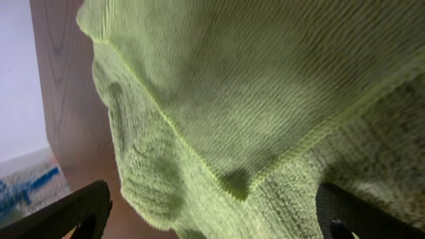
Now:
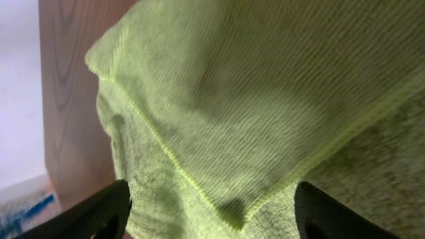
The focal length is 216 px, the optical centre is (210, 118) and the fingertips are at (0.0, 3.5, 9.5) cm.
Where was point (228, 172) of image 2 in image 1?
[232, 139]
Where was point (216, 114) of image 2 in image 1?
[221, 74]
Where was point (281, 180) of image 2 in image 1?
[292, 148]
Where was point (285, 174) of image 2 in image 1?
[296, 141]
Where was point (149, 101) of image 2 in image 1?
[146, 64]
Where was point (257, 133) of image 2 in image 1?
[267, 96]
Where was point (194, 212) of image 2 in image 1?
[195, 182]
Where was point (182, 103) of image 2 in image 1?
[183, 64]
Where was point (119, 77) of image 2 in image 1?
[113, 37]
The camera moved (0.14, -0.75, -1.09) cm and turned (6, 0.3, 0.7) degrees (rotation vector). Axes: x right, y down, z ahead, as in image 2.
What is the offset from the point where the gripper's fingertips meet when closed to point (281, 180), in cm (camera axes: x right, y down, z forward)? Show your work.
In image 1: (292, 148)
Lens distortion: small, but there's too little parallax to triangulate reliably
Depth by eye ≈ 11.1 cm
Right of the camera = (x - centre x) × depth / focal length = (281 - 210) × 11.1 / 216 = 3.6 cm
Down from the camera = (y - centre y) × depth / focal length = (180 - 118) × 11.1 / 216 = 3.2 cm
Offset = (right, down, depth) - fingertips = (3.6, 3.2, 11.1) - (0.0, 3.5, 9.5) = (3.6, -0.3, 1.6) cm
If I closed now, would that point be between the fingertips? no
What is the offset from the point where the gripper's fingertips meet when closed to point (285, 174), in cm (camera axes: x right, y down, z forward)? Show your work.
In image 1: (296, 141)
Lens distortion: small
Corrected for the turn = (296, 141) rotated by (-6, -0.3, -0.7) degrees = (297, 163)
Disparity in x = 297 - 285 = 12 px
Pixels from centre = 297 - 210 = 87 px
Depth = (focal length × move right - pixels from centre × move ahead) / disparity = (216 × 0.14 - 87 × (-1.09)) / 12 = (30.24 - (-94.83)) / 12 = 125.07 / 12 = 10.4 cm
Right of the camera = (x - centre x) × depth / focal length = (285 - 210) × 10.4 / 216 = 3.6 cm
Down from the camera = (y - centre y) × depth / focal length = (174 - 118) × 10.4 / 216 = 2.7 cm
Offset = (right, down, depth) - fingertips = (3.6, 2.7, 10.4) - (0.0, 3.5, 9.5) = (3.6, -0.8, 0.9) cm
If I closed now, would that point be between the fingertips? maybe
